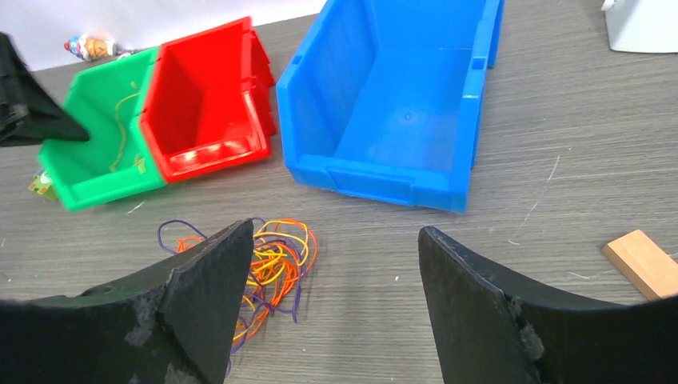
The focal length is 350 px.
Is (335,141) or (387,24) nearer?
(335,141)

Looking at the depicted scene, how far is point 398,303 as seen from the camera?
0.268 meters

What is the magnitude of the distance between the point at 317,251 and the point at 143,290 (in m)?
0.237

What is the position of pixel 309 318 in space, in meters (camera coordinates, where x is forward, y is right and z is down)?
(0.280, -0.026, 0.101)

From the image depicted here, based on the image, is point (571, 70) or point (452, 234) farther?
point (571, 70)

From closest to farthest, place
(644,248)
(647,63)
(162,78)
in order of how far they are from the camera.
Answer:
(644,248) → (647,63) → (162,78)

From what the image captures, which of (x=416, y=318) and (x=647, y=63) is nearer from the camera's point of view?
(x=416, y=318)

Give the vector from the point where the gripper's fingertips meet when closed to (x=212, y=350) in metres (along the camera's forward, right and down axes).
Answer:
(-0.044, -0.036, 0.031)

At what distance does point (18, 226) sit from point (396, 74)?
50.5cm

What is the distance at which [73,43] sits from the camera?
60.1 centimetres

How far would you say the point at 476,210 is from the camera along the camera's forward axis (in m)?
0.292

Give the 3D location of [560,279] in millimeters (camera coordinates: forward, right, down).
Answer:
(249, 160, 63)

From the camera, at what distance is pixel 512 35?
0.394m

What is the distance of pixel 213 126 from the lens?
0.436m

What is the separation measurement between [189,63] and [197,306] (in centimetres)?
42.2

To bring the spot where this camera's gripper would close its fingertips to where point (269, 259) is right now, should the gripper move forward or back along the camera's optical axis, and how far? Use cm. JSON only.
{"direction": "forward", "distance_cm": 12.5}

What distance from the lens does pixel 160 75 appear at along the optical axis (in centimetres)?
38.8

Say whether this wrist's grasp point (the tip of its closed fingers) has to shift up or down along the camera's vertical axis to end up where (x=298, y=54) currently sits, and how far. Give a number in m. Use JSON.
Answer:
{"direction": "up", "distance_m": 0.130}

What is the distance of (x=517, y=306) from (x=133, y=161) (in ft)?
1.598

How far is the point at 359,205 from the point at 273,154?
124 millimetres

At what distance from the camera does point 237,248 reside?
5.11 inches

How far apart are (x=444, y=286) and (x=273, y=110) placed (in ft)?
1.164

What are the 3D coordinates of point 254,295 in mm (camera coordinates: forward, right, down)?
(289, -72, 86)

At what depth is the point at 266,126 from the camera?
0.364m

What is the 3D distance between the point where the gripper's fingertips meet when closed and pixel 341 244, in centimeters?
16.1

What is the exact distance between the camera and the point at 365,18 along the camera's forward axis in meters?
0.379

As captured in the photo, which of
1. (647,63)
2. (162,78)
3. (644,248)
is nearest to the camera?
(644,248)
